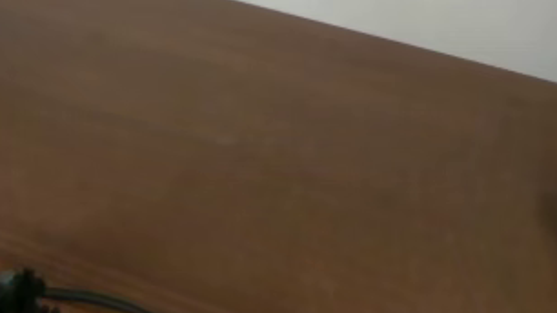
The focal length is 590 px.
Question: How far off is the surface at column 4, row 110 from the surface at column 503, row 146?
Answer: 374 mm

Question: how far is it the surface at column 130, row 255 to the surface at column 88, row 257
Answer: 21 mm

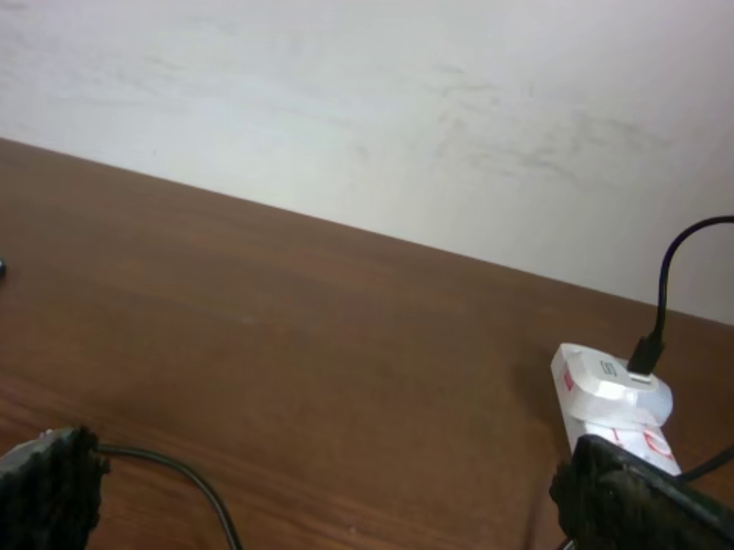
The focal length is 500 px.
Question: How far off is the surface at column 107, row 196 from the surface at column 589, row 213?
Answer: 559 mm

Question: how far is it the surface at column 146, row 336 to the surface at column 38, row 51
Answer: 462 mm

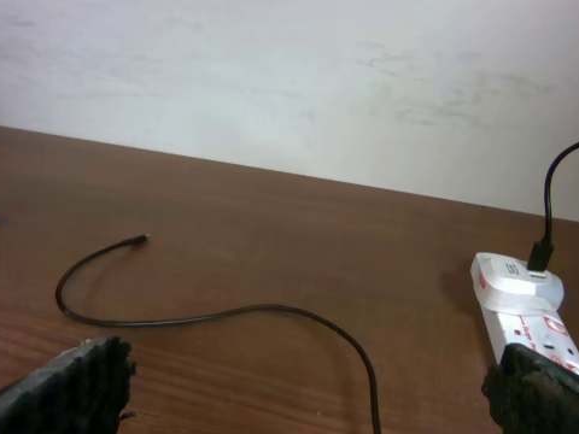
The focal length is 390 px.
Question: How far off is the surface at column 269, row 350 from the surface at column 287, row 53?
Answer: 411 mm

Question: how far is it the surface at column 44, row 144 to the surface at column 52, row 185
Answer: 162 mm

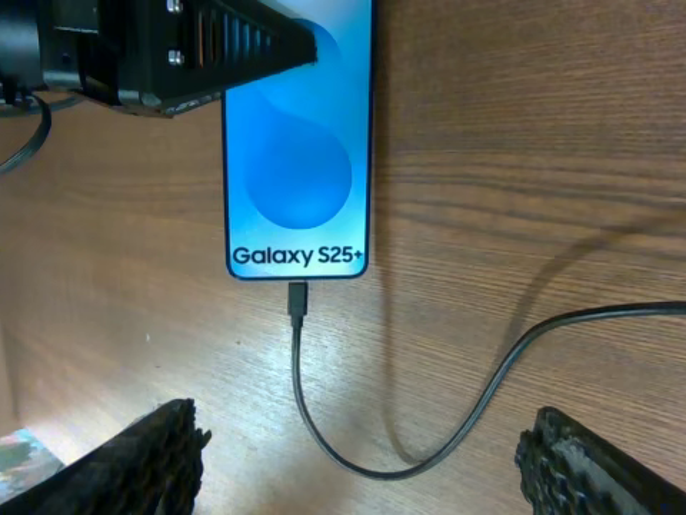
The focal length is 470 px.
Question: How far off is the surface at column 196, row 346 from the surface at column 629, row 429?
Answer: 322 mm

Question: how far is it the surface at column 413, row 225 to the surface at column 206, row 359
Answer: 235 mm

